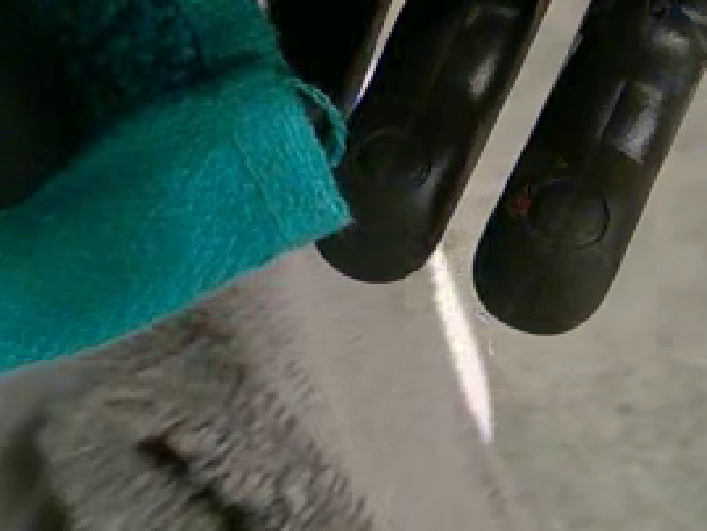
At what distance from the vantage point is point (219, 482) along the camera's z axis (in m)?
0.154

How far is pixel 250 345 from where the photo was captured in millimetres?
169

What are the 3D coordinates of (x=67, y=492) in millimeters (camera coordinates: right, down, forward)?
(-43, 35, 152)

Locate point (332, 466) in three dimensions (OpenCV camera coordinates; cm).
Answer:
(-0.3, 3.1, 15.9)

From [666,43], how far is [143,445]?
0.093m

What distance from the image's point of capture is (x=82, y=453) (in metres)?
0.157

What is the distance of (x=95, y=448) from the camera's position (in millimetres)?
158

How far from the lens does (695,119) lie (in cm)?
54.2

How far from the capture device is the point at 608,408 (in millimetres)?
598

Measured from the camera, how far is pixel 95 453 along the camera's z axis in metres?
0.157

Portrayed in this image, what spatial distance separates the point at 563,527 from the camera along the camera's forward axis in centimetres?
62.7

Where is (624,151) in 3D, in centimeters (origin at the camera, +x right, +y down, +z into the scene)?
(3.0, -1.3, 11.9)

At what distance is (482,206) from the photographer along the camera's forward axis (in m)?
0.583
